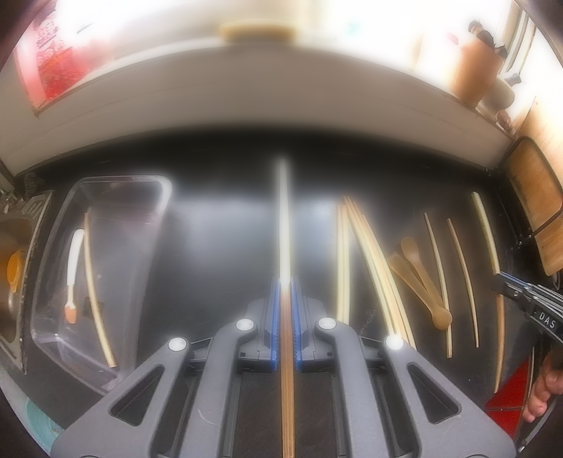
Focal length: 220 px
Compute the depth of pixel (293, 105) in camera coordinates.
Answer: 11.5 inches
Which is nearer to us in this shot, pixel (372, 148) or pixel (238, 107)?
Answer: pixel (238, 107)
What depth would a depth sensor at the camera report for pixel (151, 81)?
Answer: 8.5 inches
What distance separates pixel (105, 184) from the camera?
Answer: 9.7 inches
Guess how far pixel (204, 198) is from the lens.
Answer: 11.8 inches
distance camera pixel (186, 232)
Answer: 10.7 inches
